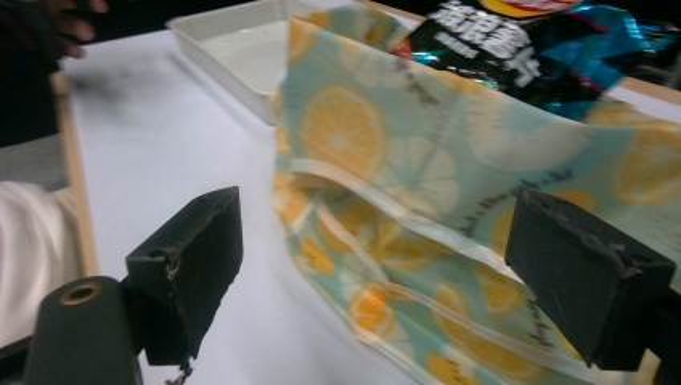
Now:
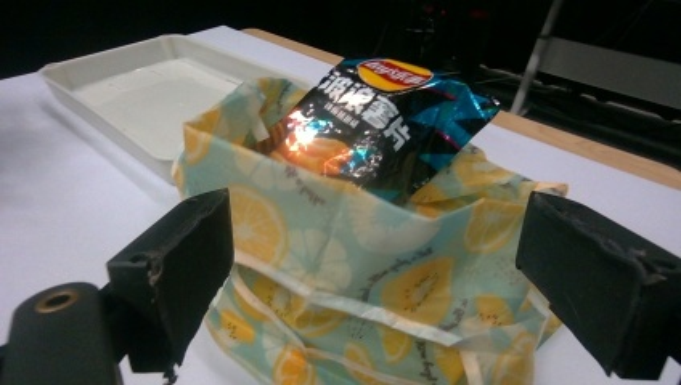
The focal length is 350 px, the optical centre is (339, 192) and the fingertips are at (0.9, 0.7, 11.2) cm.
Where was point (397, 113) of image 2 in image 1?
[528, 42]
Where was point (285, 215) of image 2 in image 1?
[387, 120]
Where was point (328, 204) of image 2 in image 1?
[442, 105]
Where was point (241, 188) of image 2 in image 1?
[342, 88]
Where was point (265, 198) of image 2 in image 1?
[367, 99]
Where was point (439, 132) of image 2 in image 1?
[576, 74]
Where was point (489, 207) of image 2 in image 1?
[659, 138]
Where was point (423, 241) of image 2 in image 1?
[563, 157]
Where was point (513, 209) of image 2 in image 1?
out of view
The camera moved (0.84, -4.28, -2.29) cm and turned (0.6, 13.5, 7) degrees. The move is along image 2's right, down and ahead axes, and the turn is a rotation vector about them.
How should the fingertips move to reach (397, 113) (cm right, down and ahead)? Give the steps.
Match in image 1: (528, 42)
Lens distortion: small
With the camera's turn undone = (528, 42) rotated by (-0.6, -13.5, -7) degrees = (415, 44)
Disparity in y = 44 - 113 = -69 px
Pixels from centre = 44 - 192 = -148 px
Depth = (focal length * move down - pixels from centre * move ahead) / disparity = (350 * (-4.28) - (-148) * (-2.29)) / (-69) = (-1498 - 338.92) / (-69) = -1836.92 / (-69) = 26.6 cm
Right of the camera = (x - centre x) * depth / focal length = (397 - 339) * 26.6 / 350 = 4.4 cm
Down from the camera = (y - centre y) * depth / focal length = (113 - 192) * 26.6 / 350 = -6.0 cm
From the fingertips = (right, down, depth) - fingertips = (4.4, -6.0, 26.6) - (0.9, 0.7, 11.2) = (3.5, -6.7, 15.4) cm
Between the fingers? no
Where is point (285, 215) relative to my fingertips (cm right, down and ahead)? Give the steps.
Match in image 1: (387, 120)
Lens distortion: small
With the camera's turn undone = (387, 120) rotated by (-0.6, -13.5, -7) degrees = (295, 124)
Disparity in y = 124 - 215 = -91 px
Pixels from centre = 124 - 192 = -68 px
Depth = (focal length * move down - pixels from centre * move ahead) / disparity = (350 * (-4.28) - (-68) * (-2.29)) / (-91) = (-1498 - 155.72) / (-91) = -1653.72 / (-91) = 18.2 cm
Right of the camera = (x - centre x) * depth / focal length = (285 - 339) * 18.2 / 350 = -2.8 cm
Down from the camera = (y - centre y) * depth / focal length = (215 - 192) * 18.2 / 350 = 1.2 cm
From the fingertips = (right, down, depth) - fingertips = (-2.8, 1.2, 18.2) - (0.9, 0.7, 11.2) = (-3.7, 0.5, 7.0) cm
Between the fingers? no
